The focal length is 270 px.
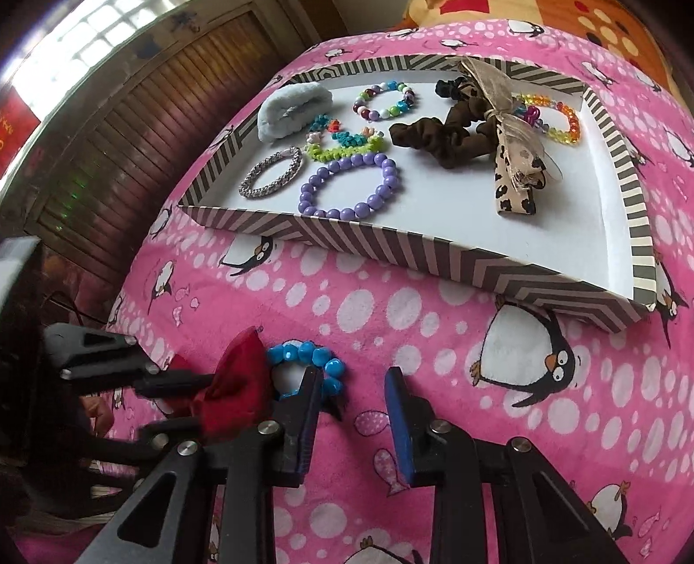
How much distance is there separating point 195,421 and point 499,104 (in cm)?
25.8

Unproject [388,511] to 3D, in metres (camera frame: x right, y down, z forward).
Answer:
(0.019, 0.103, 0.088)

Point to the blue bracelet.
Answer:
(309,356)

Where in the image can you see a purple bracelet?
(350, 185)

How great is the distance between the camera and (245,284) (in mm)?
176

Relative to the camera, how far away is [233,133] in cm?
22.9

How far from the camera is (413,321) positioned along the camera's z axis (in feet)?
0.41

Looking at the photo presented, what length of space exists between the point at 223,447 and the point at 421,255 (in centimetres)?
10.6

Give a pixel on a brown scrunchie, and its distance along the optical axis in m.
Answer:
(438,138), 0.142 m

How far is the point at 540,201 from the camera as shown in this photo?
4.99 inches

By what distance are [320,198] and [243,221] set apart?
0.183ft

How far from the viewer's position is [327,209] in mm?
177

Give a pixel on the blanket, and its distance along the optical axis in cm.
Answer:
(495, 418), 9.3 cm

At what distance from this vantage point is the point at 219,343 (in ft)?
0.54

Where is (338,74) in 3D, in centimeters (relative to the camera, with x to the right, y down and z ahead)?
(-1.1, -24.4, 24.7)

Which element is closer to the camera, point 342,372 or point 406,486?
point 406,486

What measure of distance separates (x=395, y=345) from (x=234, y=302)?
0.11m

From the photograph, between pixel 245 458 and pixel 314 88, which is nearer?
pixel 245 458

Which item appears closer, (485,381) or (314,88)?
(485,381)

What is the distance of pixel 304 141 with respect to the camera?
229mm

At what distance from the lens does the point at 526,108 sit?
0.16 meters
